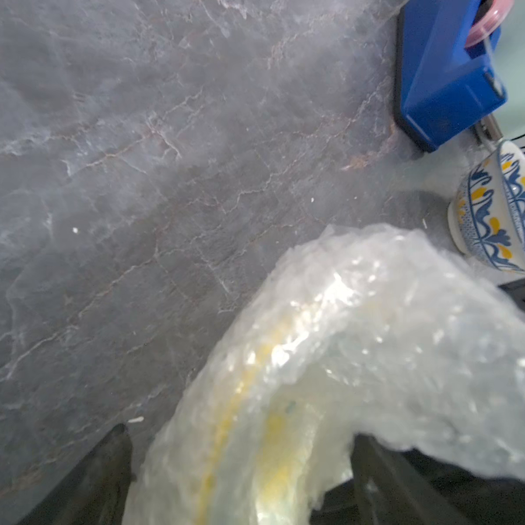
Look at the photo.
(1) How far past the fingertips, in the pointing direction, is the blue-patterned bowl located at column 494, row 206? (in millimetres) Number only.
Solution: 171
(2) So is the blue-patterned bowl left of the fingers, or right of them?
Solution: right
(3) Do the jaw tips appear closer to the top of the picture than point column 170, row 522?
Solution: yes
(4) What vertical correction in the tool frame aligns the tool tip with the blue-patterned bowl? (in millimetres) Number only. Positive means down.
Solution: -20
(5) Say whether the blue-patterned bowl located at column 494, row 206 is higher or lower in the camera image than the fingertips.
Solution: higher
